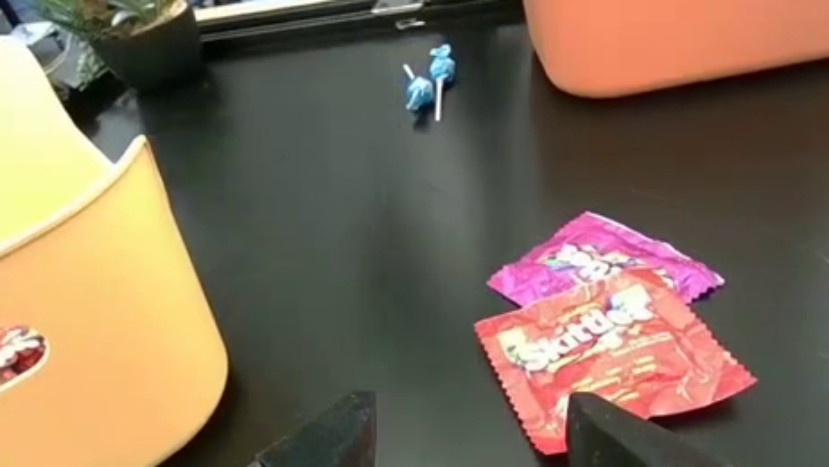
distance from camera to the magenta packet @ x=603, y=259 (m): 0.277
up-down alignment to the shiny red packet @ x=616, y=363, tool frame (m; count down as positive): 0.038
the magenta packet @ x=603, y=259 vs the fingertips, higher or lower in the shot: higher
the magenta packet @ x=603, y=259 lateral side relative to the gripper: right
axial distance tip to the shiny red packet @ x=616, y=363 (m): 0.110
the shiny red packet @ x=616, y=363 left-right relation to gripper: right
